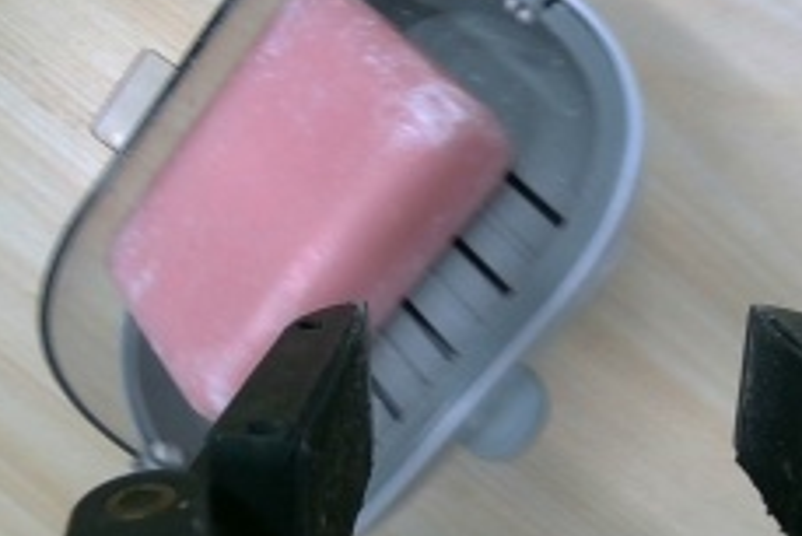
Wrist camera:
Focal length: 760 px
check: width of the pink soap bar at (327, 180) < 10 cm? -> Yes
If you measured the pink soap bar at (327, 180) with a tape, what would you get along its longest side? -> ~7.6 cm
